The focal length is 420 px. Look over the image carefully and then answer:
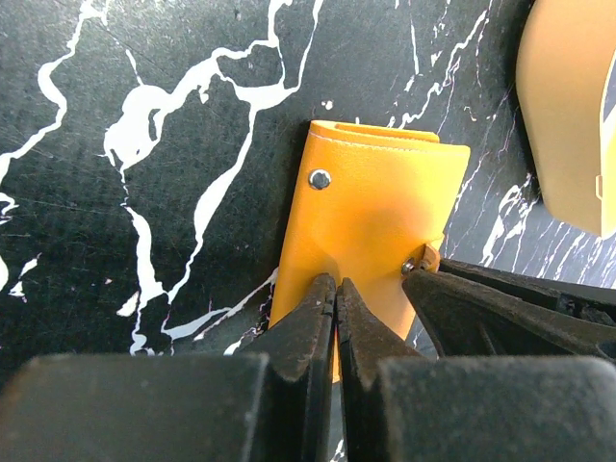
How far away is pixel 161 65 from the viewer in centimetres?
9.8

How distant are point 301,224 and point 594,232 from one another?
0.217 meters

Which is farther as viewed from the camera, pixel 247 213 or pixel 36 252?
pixel 247 213

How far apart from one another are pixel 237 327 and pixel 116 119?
8.0 cm

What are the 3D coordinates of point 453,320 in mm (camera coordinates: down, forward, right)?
(32, 146, 53)

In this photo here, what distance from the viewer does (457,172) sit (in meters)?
0.166

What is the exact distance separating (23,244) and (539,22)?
194 millimetres

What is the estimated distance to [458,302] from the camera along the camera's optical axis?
0.142 metres

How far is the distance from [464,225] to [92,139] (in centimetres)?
18.4

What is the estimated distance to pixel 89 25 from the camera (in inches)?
3.41

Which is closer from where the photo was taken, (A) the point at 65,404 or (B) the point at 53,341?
(A) the point at 65,404

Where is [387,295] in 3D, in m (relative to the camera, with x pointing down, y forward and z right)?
(0.026, 0.168, 0.033)

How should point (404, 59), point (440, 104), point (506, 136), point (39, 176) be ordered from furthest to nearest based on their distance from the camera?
point (506, 136) > point (440, 104) > point (404, 59) > point (39, 176)

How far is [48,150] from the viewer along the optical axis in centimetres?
9.2

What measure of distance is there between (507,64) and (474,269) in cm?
10.0

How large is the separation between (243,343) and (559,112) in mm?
166

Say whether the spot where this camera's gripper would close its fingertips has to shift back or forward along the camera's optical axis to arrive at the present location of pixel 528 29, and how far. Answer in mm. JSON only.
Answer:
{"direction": "forward", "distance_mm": 20}

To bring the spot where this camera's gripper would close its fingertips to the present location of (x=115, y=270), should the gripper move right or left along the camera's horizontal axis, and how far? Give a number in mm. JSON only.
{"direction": "left", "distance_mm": 59}

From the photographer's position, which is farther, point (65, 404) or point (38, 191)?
point (38, 191)

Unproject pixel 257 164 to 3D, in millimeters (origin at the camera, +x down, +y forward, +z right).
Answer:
(-20, 125, -15)

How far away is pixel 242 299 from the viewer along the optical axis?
143mm

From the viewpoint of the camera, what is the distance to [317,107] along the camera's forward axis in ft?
0.423

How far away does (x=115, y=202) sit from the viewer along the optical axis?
0.104 meters

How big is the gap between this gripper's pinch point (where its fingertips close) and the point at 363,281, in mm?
14

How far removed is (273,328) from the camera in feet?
0.312

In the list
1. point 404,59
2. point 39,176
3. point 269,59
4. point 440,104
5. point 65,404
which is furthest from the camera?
point 440,104

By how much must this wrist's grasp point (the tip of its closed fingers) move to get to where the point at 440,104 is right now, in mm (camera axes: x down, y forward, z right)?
(-71, 17, 45)
